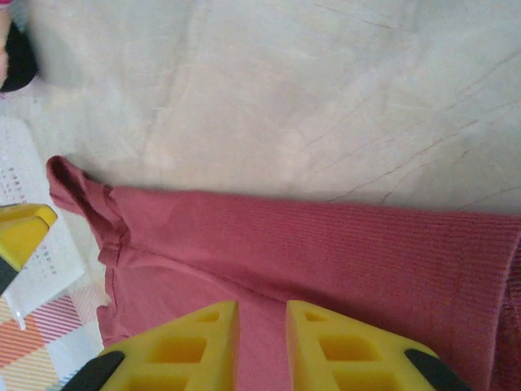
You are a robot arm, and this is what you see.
Before approaching the red cloth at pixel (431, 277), how far must I move horizontally and vertically to be lined up? Reply in plain English.

5.6 centimeters to the right and 0.2 centimeters up, then it's aligned.

How far in the gripper's pointing direction does the red cloth lie beyond the fingertips? Reply in plain English.

1.5 centimeters or so.

